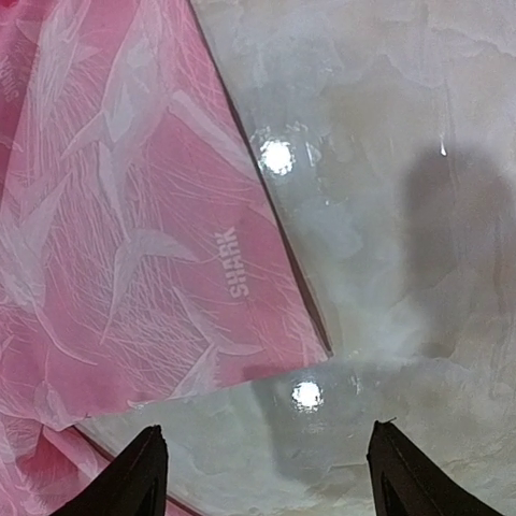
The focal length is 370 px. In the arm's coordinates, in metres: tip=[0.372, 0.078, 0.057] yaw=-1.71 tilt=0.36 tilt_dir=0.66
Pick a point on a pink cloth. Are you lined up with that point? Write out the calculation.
Pink cloth: pixel (103, 266)
Where the gripper would land: (300, 368)
Error right in the picture ≈ -0.088 m
Error up in the picture ≈ 0.038 m
Picture right, in the arm's axes = (cos(yaw), sin(yaw)) = (cos(-1.71), sin(-1.71)) = (-0.139, -0.990)
Picture up, in the arm's axes = (-sin(yaw), cos(yaw)) = (0.990, -0.139)
Move = error right × picture right + error up × picture up = -0.088 × (-0.139, -0.990) + 0.038 × (0.990, -0.139) = (0.050, 0.082) m
New position = tip + move = (0.372, 0.078) + (0.050, 0.082) = (0.422, 0.160) m
Length of the move = √(0.050² + 0.082²) = 0.096 m
Lined up (within 0.02 m)? 0.096 ≥ 0.02, so no
